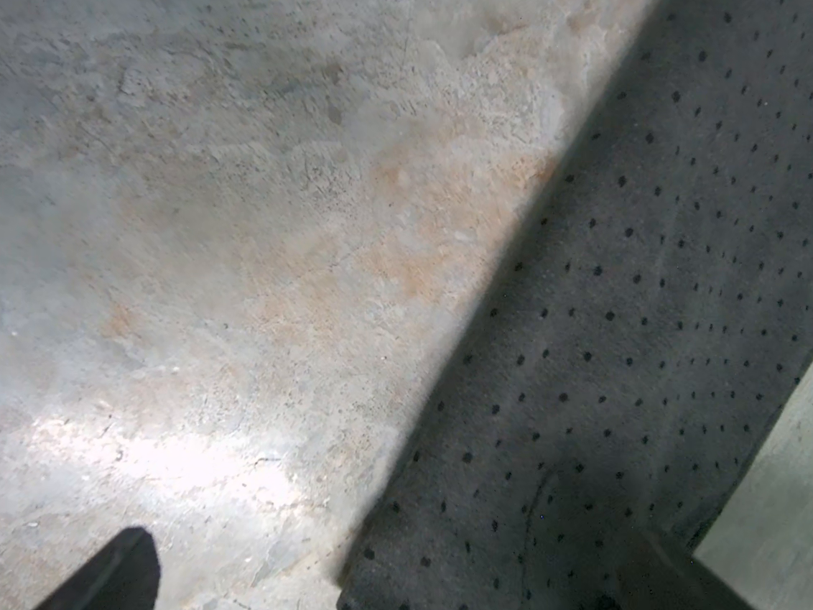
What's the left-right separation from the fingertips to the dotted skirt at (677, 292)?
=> right: 145 mm
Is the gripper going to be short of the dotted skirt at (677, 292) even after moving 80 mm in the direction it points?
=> yes
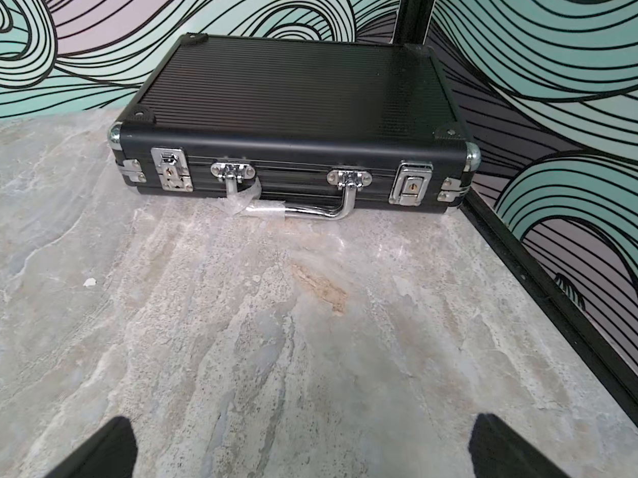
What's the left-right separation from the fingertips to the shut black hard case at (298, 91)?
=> right: 5 mm
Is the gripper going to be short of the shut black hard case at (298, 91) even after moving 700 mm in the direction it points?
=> no
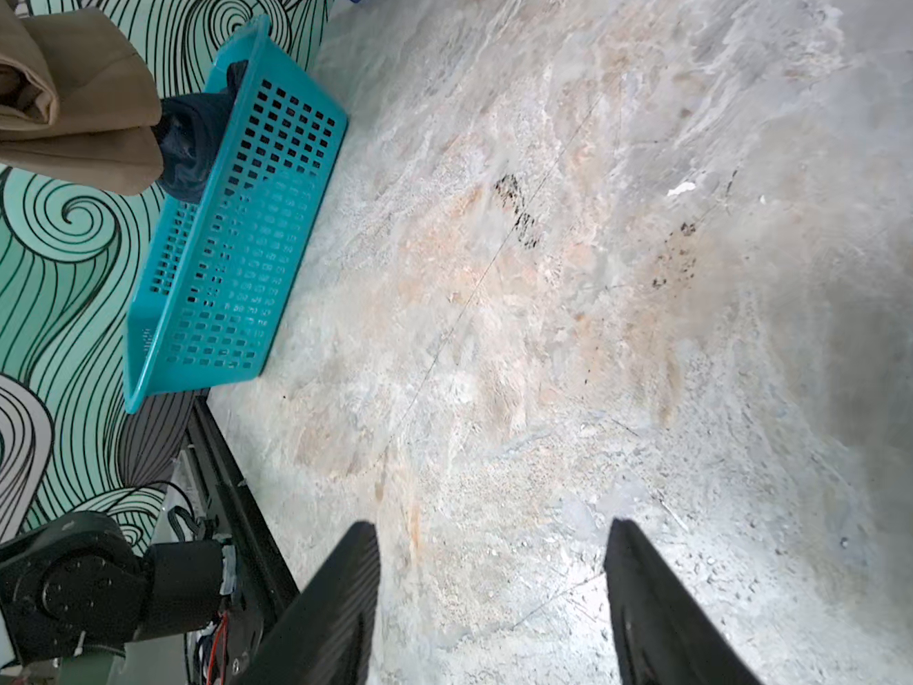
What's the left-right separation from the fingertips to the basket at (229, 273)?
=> left: 228 mm
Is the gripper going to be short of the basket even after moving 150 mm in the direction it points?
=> yes
